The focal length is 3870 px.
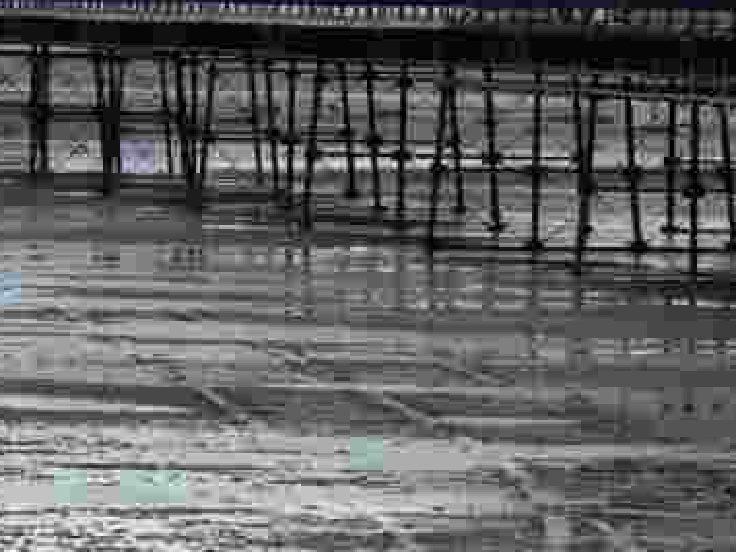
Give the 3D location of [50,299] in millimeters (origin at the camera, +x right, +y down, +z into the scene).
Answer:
(-4129, 310, 50741)

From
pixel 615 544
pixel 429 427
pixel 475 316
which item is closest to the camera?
pixel 615 544

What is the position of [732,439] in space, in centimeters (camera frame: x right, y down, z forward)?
(330, 148, 3492)

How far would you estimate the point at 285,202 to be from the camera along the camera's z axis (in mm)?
79797

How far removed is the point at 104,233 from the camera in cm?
6743

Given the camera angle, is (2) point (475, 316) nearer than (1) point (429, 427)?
No

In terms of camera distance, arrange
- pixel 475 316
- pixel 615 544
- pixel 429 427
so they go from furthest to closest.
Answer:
pixel 475 316 → pixel 429 427 → pixel 615 544

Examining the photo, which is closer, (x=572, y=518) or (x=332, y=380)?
(x=572, y=518)

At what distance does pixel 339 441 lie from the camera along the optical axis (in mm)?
34208

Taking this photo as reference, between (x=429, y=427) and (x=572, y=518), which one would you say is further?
(x=429, y=427)

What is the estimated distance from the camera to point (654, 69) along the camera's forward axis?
7748 centimetres

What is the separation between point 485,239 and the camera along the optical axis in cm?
6869

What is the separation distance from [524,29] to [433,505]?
50.5 m

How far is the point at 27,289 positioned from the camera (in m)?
52.6

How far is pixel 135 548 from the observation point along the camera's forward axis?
2706 cm

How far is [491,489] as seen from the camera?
101 ft

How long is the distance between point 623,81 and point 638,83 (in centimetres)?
43

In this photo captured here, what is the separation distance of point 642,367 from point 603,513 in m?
13.0

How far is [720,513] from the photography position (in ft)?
96.5

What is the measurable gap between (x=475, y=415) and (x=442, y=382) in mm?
3444

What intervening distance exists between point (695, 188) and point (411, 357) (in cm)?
1901

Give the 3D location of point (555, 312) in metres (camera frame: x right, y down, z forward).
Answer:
(2.46, 0.47, 50.72)

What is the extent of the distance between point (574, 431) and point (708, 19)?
1682 inches
